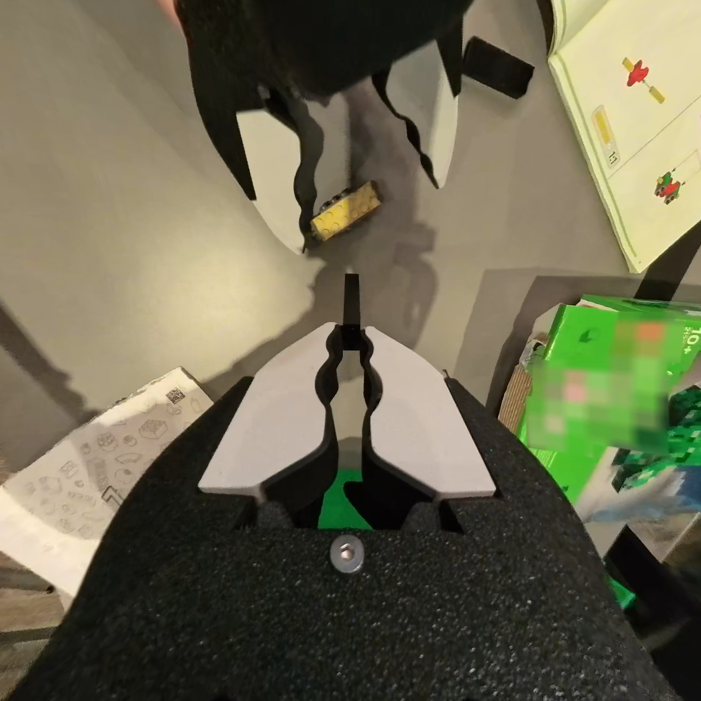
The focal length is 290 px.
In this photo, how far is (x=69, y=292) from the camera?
0.676 feet

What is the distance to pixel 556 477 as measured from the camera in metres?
0.266

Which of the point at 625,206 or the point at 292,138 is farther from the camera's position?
the point at 625,206

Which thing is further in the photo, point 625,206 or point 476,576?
point 625,206

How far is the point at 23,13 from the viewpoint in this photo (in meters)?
0.153

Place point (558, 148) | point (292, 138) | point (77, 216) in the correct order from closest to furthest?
1. point (292, 138)
2. point (77, 216)
3. point (558, 148)

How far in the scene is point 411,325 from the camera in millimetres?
263

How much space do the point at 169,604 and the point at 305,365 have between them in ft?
0.216

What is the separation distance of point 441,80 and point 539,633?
188mm

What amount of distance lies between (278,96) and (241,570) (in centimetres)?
18.4

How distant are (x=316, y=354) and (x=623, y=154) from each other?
0.998ft

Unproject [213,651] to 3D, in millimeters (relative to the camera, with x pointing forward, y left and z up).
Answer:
(40, 18, -40)

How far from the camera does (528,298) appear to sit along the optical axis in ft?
0.894

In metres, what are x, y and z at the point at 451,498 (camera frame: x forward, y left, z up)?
(0.062, -0.021, -0.031)

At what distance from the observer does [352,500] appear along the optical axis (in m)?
0.274

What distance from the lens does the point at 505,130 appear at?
214mm

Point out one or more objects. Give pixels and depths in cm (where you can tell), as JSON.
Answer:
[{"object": "open instruction booklet", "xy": [625, 133], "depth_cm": 22.7}, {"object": "grey tabletop", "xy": [114, 189], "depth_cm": 18.8}, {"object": "green lego box", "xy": [588, 379]}, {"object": "brick", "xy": [347, 214], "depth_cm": 20.5}, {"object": "white printed paper bag", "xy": [95, 455], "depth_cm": 24.2}]

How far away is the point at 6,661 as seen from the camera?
128.7 cm
